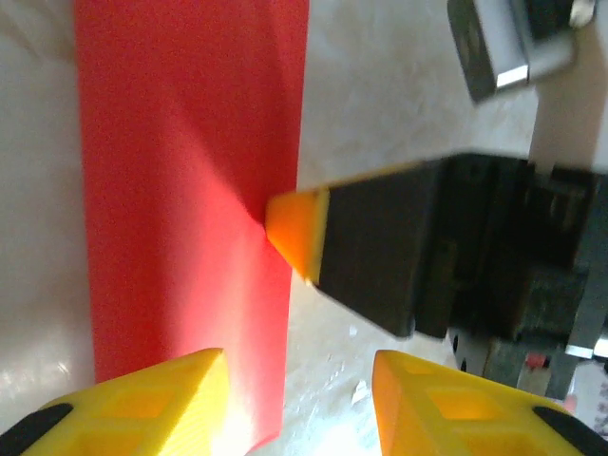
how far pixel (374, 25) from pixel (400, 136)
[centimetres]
About 5.7 cm.
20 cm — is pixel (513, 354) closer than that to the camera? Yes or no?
Yes.
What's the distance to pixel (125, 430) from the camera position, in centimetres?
About 5.8 cm.
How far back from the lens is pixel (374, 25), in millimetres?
About 178 mm.
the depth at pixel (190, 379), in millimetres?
About 74 mm.
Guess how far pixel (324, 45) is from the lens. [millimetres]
About 160 mm.
